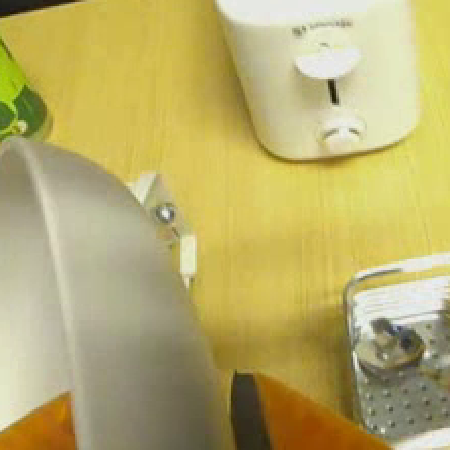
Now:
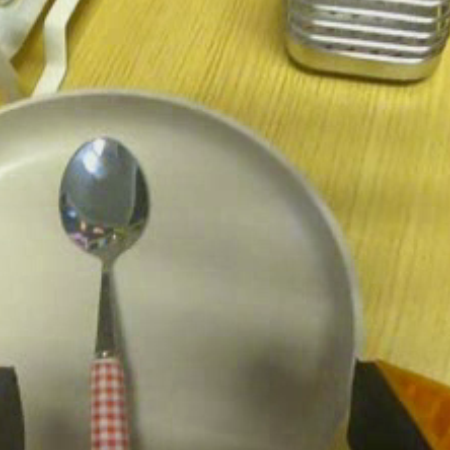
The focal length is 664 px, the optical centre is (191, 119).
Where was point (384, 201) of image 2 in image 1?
out of view
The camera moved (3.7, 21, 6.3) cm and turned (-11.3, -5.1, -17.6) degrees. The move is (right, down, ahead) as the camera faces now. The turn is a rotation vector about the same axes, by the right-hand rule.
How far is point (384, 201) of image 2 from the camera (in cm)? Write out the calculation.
Same point in image 1: out of view, so can't triangulate
Depth ≈ 25.1 cm
